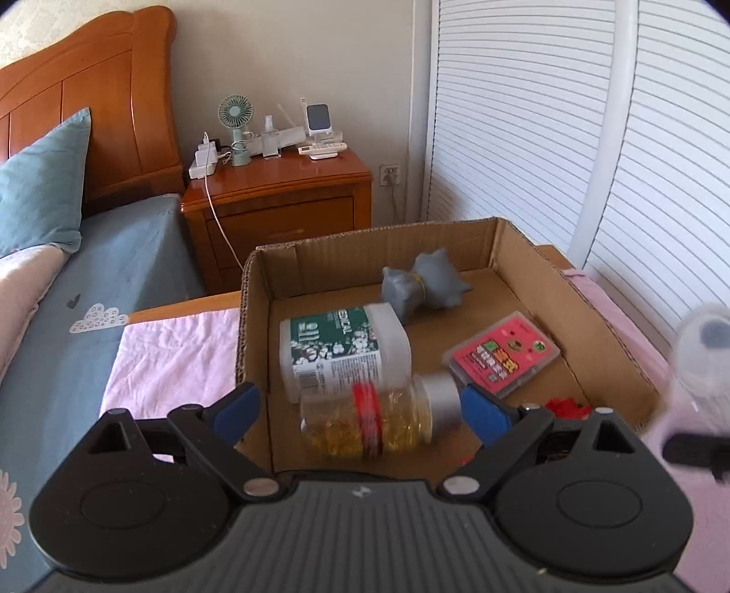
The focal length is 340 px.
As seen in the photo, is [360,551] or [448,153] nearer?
[360,551]

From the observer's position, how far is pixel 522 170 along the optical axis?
707 millimetres

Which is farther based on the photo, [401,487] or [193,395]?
[193,395]

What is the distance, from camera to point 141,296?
500 mm

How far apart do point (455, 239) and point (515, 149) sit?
0.577 meters

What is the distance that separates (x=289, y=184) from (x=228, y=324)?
53.2 cm

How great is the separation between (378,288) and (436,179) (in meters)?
0.966

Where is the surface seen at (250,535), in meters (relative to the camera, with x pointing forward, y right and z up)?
(0.044, -0.018, -0.037)

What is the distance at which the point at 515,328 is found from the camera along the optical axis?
25.8cm

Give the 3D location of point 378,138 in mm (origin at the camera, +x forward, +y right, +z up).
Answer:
(1115, 66, 603)

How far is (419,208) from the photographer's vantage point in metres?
1.324

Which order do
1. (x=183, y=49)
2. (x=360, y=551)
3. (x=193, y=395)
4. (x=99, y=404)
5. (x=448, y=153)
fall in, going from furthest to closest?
(x=448, y=153), (x=183, y=49), (x=99, y=404), (x=193, y=395), (x=360, y=551)

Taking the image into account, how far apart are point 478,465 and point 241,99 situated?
981 millimetres

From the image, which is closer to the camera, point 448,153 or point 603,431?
point 603,431

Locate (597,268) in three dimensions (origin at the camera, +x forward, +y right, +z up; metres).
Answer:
(0.519, 0.444, 0.070)

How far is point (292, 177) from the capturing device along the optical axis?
0.762 metres

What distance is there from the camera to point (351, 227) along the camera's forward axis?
88.2 cm

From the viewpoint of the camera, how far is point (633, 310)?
0.448 m

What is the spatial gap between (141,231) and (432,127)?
983 mm

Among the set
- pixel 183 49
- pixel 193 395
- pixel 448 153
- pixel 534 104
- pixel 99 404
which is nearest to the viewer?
pixel 193 395

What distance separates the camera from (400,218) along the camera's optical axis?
1363mm

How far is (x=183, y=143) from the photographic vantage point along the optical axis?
874 mm

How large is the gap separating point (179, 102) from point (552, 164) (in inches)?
41.18
